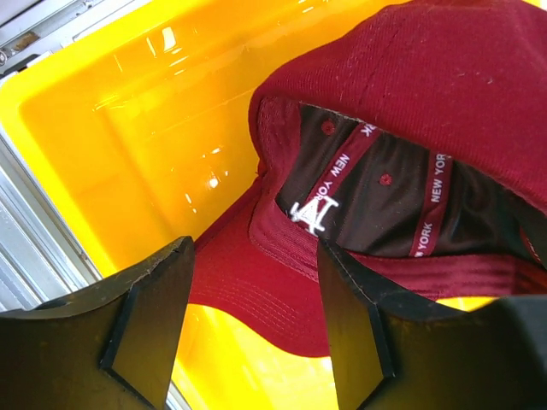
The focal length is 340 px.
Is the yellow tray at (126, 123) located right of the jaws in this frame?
No.
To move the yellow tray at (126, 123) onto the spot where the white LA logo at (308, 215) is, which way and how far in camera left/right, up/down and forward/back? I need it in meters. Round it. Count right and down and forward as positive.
(0.12, 0.06, 0.00)
